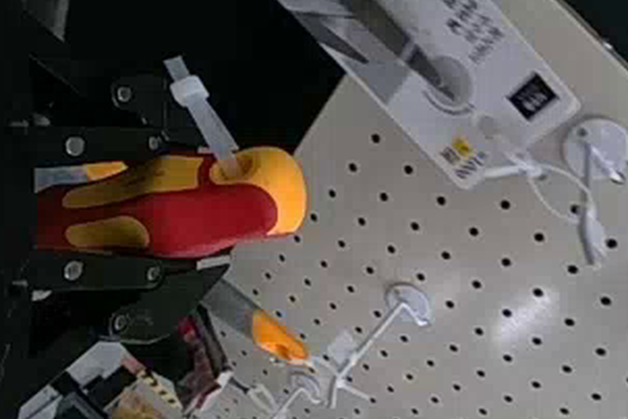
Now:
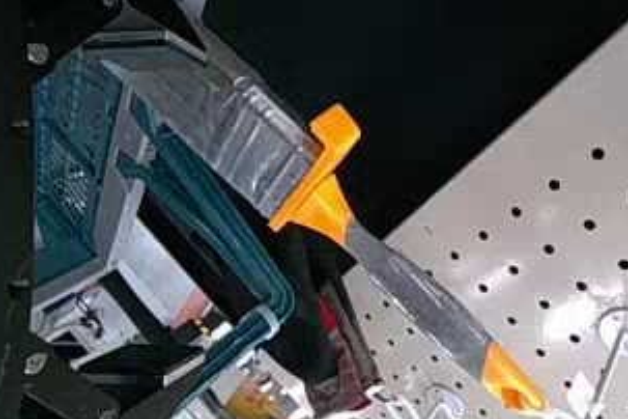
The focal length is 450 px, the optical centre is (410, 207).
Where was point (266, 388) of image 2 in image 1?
[152, 400]
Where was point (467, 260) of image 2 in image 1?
[291, 260]
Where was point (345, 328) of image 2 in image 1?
[199, 329]
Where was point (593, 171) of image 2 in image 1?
[353, 181]
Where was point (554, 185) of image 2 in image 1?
[333, 194]
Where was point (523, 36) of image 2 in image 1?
[297, 84]
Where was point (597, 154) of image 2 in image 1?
[354, 168]
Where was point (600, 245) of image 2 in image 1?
[372, 237]
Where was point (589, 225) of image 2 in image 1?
[363, 222]
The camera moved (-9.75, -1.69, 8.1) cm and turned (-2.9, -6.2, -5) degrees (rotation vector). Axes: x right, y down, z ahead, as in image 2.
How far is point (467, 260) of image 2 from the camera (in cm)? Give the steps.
Match in image 1: (291, 260)
Lens distortion: small
Corrected for the turn = (291, 260) rotated by (2.9, 6.2, 5) degrees = (339, 228)
Disparity in x = 339 - 467 = -128 px
Pixels from centre = 339 - 410 = -71 px
Depth = (focal length × move right - pixels from centre × move ahead) / disparity = (450 × (-9.75) - (-71) × 8.1) / (-128) = (-4387.5 - (-575.1)) / (-128) = -3812.4 / (-128) = 29.8 cm
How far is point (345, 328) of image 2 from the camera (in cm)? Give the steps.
Match in image 1: (199, 329)
Lens distortion: small
Corrected for the turn = (199, 329) rotated by (2.9, 6.2, 5) degrees = (249, 284)
Disparity in x = 249 - 345 = -96 px
Pixels from centre = 249 - 410 = -161 px
Depth = (focal length × move right - pixels from centre × move ahead) / disparity = (450 × (-9.75) - (-161) × 8.1) / (-96) = (-4387.5 - (-1304.1)) / (-96) = -3083.4 / (-96) = 32.1 cm
